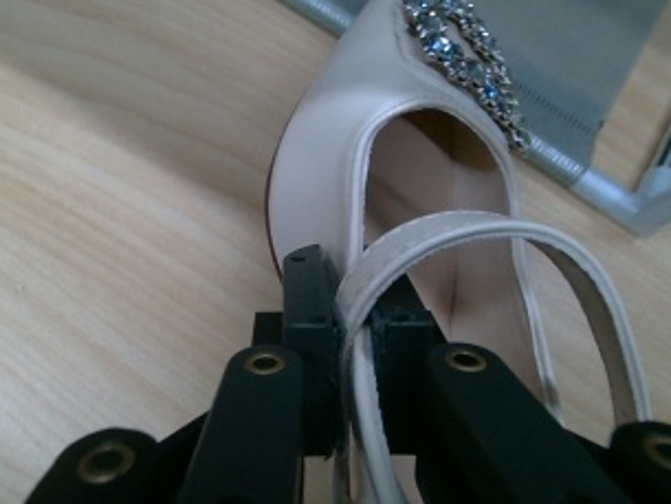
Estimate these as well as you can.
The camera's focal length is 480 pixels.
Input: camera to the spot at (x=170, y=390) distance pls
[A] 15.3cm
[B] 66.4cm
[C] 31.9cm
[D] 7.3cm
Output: A
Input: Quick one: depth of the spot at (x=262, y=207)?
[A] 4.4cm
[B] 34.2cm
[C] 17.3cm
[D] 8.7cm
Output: C
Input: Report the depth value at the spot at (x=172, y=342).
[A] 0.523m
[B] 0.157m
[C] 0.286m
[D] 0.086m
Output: B
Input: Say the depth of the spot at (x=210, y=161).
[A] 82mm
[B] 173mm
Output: B
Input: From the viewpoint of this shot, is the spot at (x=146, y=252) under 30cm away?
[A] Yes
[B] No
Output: A
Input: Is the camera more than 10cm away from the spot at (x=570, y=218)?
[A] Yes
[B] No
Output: A
